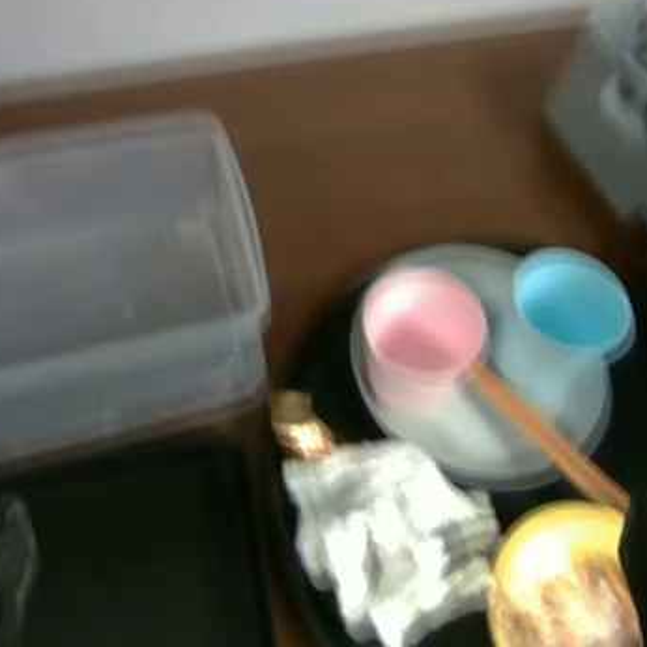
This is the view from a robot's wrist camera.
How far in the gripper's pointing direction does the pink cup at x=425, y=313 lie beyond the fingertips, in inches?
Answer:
Around 11.5 inches
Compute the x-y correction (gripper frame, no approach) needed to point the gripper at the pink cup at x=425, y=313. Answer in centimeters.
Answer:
Right 6.2 centimeters, then down 10.7 centimeters
